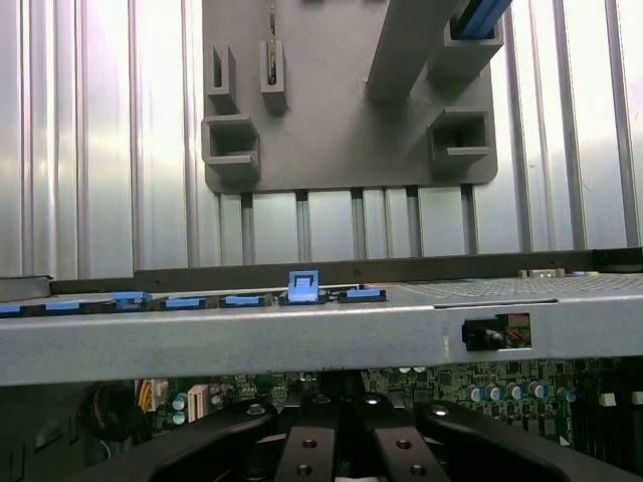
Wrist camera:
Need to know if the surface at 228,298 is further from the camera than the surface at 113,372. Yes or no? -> Yes
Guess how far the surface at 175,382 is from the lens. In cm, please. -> 26 cm
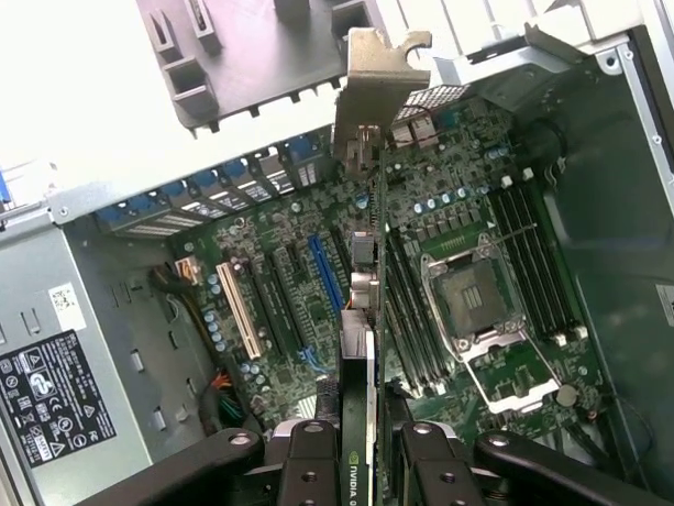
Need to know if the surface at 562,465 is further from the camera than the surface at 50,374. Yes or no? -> No
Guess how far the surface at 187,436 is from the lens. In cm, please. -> 29 cm
